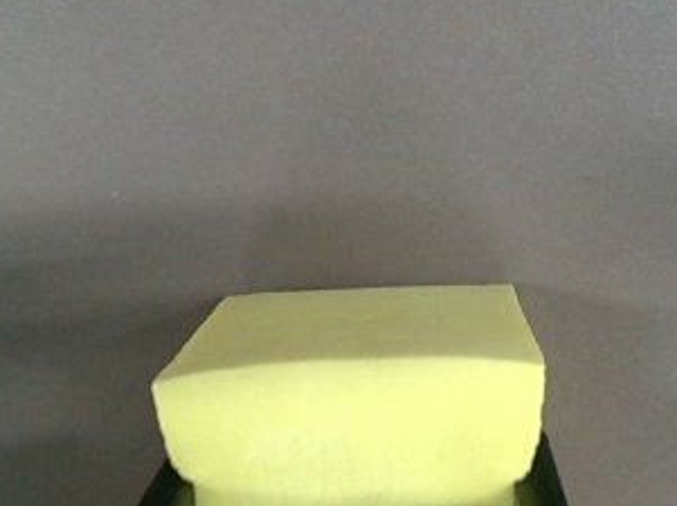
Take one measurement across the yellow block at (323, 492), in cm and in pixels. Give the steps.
Actual size ≈ 5.0 cm
Edges: (197, 495), (511, 488)
Apparent size = sqrt((511 - 197)^2 + (495 - 488)^2) = 314 px
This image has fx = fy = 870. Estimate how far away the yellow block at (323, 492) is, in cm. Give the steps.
Depth = focal length * actual size / apparent size = 870 * 5.0 / 314 = 13.9 cm
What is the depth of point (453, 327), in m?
0.150
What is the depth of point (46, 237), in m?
0.198
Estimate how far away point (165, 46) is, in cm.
19.3
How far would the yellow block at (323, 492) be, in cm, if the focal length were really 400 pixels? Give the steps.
Depth = focal length * actual size / apparent size = 400 * 5.0 / 314 = 6.4 cm
